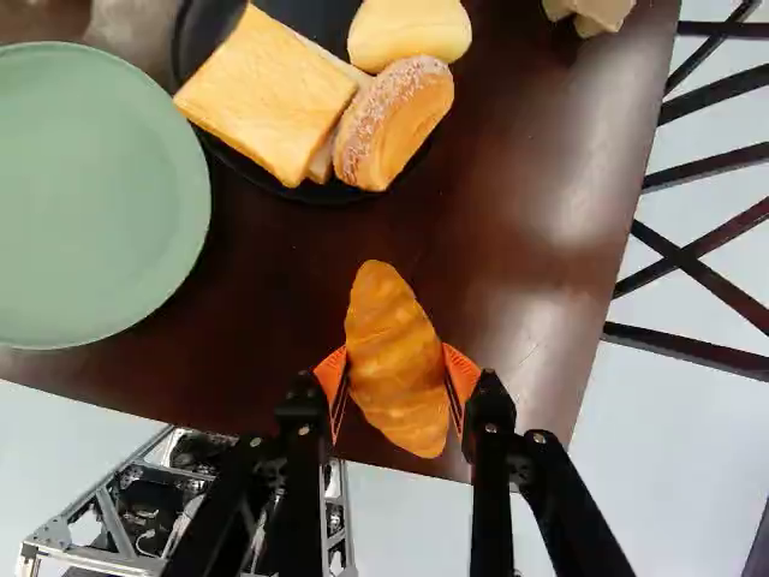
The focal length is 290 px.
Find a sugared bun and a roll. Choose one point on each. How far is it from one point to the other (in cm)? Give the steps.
Sugared bun: at (393, 124), depth ~ 23.5 cm
Roll: at (409, 29), depth ~ 24.2 cm
Difference across the image ~ 8.9 cm
Depth difference = 24.2 - 23.5 = 0.7 cm
Total distance = sqrt(difference across the image**2 + depth difference**2) = sqrt(8.9**2 + 0.7**2) = 8.9 cm
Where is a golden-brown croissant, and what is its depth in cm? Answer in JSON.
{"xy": [395, 349], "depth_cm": 16.6}
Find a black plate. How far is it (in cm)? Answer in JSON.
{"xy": [220, 147], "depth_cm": 24.9}
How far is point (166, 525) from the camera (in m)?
0.59
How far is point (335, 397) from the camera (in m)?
0.15
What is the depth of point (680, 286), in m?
1.28
